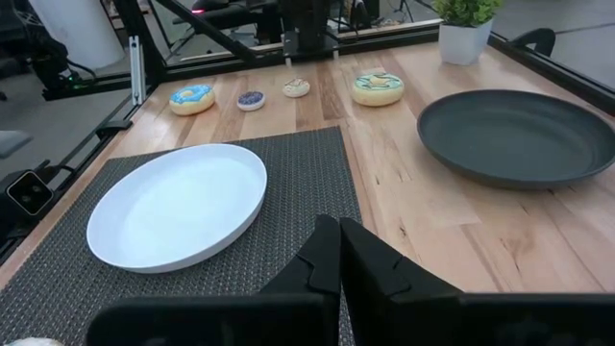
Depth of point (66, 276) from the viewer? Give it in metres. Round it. 0.30 m or so.
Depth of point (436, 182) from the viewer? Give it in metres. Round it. 0.34 m or so.
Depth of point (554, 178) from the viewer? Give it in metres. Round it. 0.31 m or so.
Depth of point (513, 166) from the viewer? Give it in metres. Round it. 0.33 m or so.
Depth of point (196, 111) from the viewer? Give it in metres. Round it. 0.55 m or so.
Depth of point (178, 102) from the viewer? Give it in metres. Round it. 0.55 m or so.
